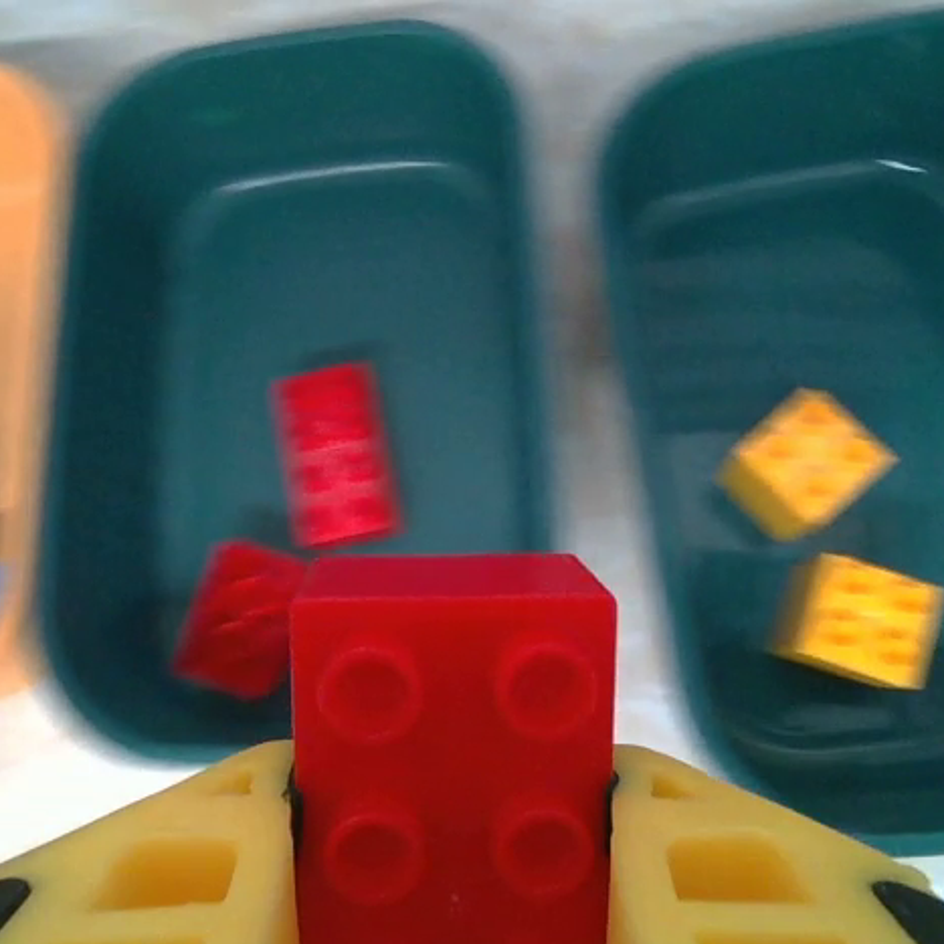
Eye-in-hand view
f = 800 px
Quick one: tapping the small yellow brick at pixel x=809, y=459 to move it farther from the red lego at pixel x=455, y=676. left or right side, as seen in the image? left
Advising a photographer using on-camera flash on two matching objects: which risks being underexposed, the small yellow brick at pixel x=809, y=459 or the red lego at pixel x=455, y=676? the small yellow brick
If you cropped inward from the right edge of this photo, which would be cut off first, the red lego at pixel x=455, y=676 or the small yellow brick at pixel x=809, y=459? the small yellow brick
